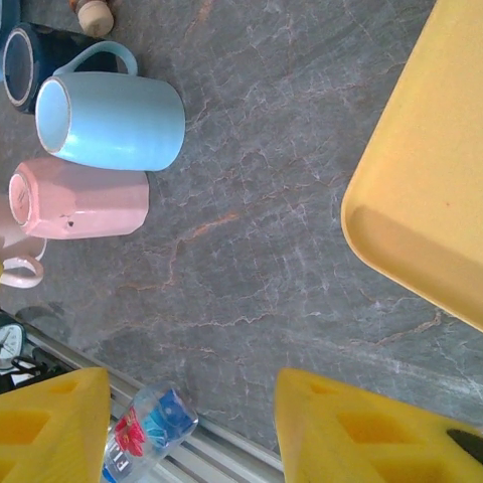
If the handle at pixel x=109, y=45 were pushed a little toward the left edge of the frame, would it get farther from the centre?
Yes
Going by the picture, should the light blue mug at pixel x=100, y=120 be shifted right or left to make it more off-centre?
Left
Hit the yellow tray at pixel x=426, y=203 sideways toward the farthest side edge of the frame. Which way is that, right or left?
Left
